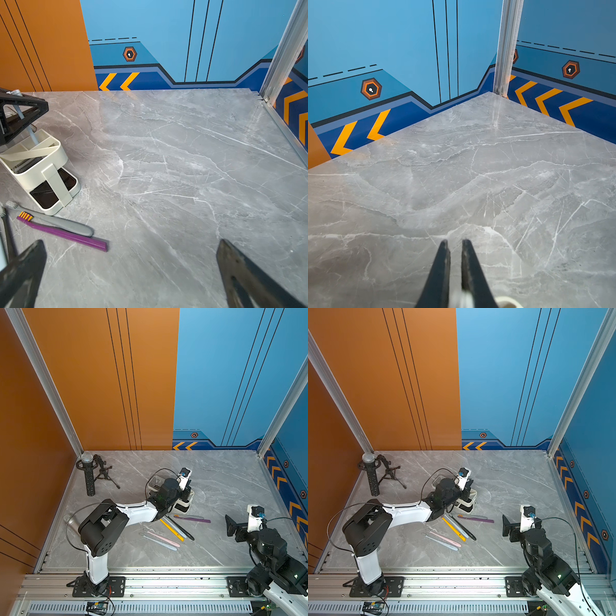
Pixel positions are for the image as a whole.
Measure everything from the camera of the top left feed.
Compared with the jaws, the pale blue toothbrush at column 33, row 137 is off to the left.
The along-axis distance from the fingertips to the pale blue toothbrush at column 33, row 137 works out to 21.6 centimetres.
